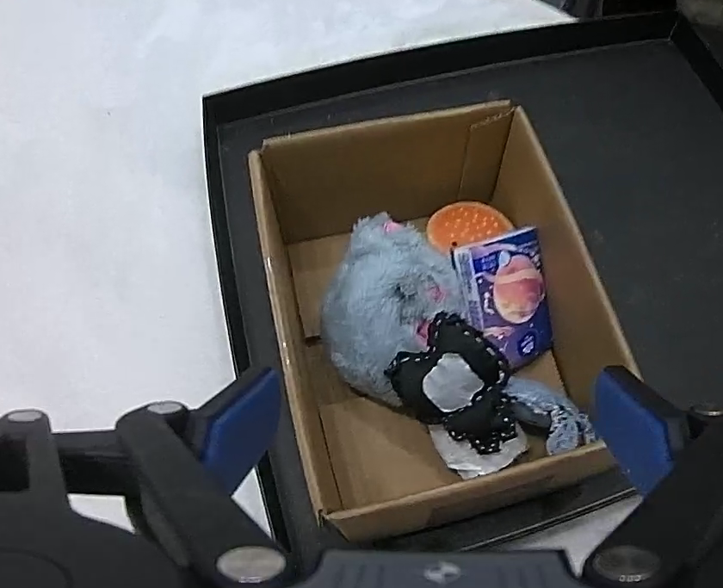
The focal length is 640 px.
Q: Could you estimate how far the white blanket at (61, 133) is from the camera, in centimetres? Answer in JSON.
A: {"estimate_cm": 50.2}
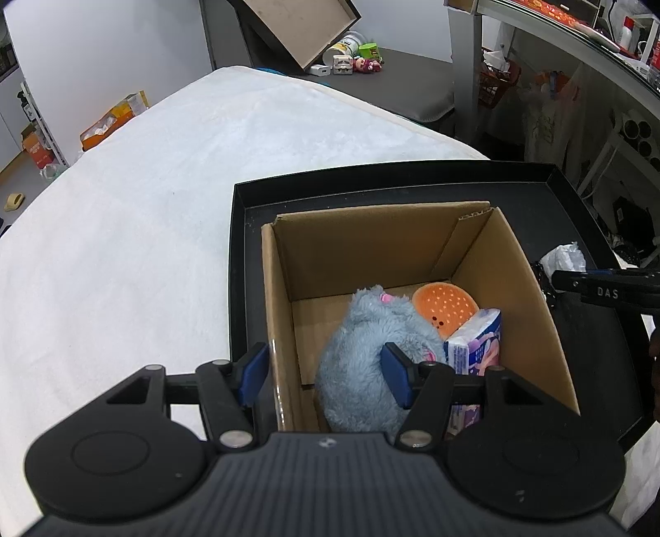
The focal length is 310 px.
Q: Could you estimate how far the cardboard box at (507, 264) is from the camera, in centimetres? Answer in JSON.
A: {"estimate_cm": 17.5}
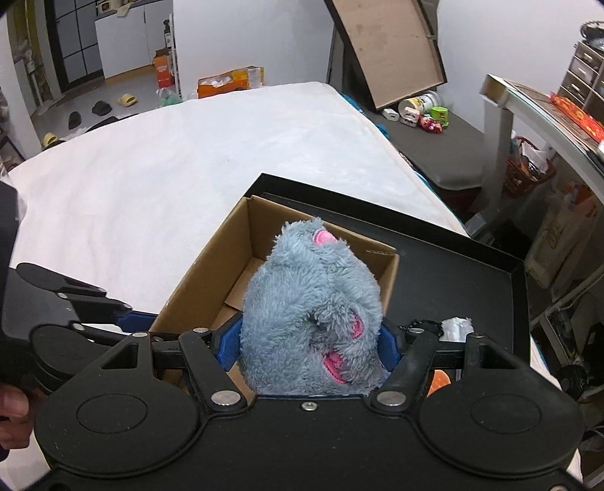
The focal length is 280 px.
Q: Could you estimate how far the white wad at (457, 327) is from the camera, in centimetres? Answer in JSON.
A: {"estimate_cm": 26.1}
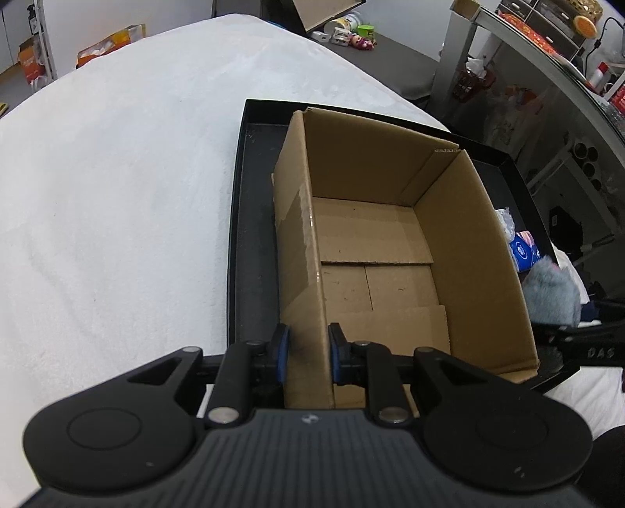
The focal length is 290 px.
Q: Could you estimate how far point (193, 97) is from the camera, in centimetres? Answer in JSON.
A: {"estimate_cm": 32.8}
